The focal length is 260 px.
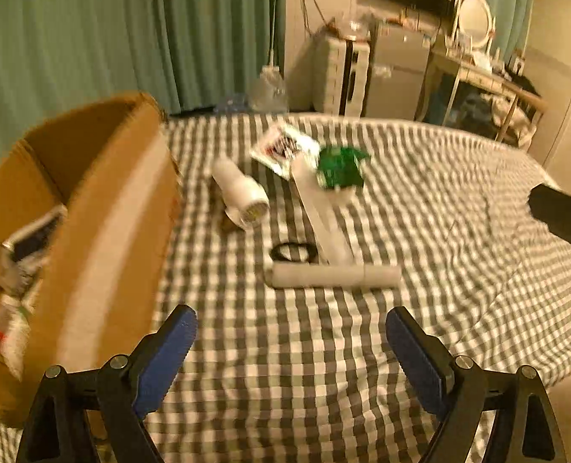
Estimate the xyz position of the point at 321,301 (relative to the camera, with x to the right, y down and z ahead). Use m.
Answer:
(0.032, 0.062, 0.226)

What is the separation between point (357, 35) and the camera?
1151mm

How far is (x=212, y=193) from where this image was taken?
0.311 meters

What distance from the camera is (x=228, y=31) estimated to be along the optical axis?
4.574 ft

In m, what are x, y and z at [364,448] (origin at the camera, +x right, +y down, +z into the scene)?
(0.057, 0.160, 0.136)

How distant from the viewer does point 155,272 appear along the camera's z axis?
221mm

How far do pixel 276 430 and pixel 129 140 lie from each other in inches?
9.66

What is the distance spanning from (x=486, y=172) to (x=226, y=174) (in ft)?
1.431

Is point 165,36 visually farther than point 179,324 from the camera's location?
Yes

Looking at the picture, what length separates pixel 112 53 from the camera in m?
0.874

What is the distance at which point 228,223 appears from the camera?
0.281m

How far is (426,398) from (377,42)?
1651 millimetres

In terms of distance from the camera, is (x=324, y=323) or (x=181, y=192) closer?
(x=324, y=323)

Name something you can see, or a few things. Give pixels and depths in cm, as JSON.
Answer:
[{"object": "brown cardboard box", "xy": [101, 219], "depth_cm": 13.4}, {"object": "crumpled green packet", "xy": [339, 166], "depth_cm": 27.9}, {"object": "white cylindrical bottle", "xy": [241, 193], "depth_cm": 26.4}, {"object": "grey-and-white checked bed cover", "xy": [449, 210], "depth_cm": 30.6}, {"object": "long white tube", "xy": [335, 276], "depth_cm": 23.7}]

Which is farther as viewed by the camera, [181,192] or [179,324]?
[181,192]

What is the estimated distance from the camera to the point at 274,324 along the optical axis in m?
0.211

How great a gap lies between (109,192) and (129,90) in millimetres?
1526

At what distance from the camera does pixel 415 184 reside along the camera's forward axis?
335 millimetres
